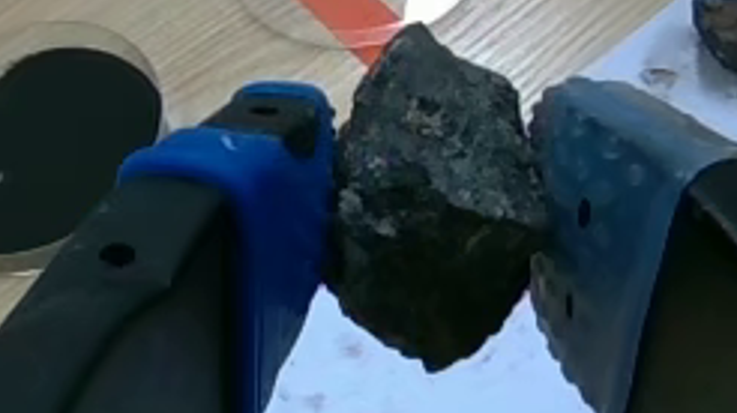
Looking at the picture, what's the actual width of the mineral seen at <432, 160>? Roughly is fine. Spell it out. Answer: three centimetres
what is distance of the mineral seen at <432, 160> to the camera
Roughly is fine. Spell it out. Answer: fourteen centimetres
